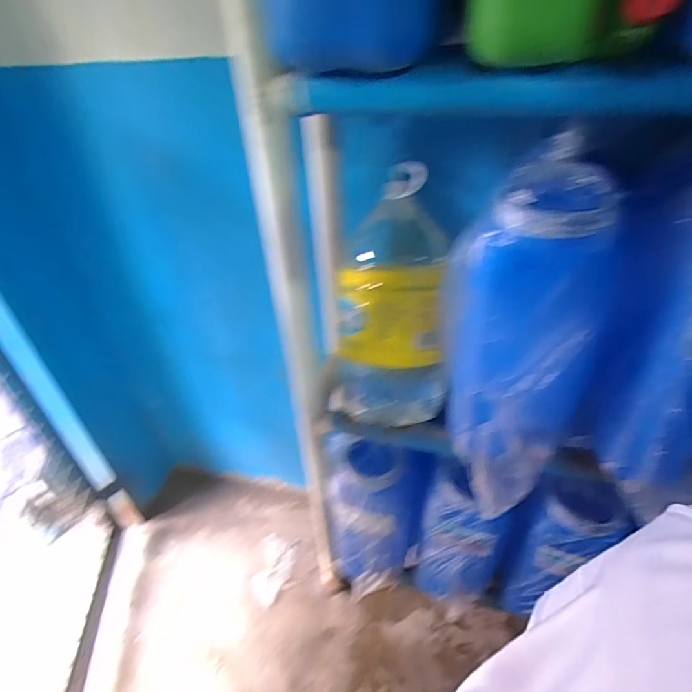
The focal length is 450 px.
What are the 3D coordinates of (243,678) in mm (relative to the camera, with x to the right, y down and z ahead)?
(-264, 857, 1148)

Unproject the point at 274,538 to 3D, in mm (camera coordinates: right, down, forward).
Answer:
(-231, 623, 1443)

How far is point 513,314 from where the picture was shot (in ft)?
1.794

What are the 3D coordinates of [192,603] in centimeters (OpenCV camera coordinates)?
(-45.7, 76.7, 132.6)

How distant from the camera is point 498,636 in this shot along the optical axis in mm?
1203

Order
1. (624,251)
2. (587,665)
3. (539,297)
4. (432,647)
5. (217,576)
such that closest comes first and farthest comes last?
(587,665)
(624,251)
(539,297)
(432,647)
(217,576)

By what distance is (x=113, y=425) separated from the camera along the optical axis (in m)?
1.406

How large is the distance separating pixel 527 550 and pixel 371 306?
58.5 centimetres

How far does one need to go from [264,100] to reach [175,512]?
1.463m

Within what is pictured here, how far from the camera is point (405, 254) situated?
816 mm

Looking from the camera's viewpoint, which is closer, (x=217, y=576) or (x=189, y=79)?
(x=189, y=79)

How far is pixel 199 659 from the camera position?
3.936 feet

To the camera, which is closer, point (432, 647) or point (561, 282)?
point (561, 282)

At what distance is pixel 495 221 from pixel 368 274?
25.6 cm

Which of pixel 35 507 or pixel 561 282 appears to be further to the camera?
pixel 35 507

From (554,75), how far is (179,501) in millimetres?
1637

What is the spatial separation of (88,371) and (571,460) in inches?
49.59

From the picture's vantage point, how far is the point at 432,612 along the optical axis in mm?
1244

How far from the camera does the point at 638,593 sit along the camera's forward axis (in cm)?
22.7

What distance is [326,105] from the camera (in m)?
0.501

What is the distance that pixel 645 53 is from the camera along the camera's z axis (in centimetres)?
41.8

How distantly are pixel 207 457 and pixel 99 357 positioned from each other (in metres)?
0.504

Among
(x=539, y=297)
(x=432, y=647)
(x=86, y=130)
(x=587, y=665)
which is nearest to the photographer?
(x=587, y=665)
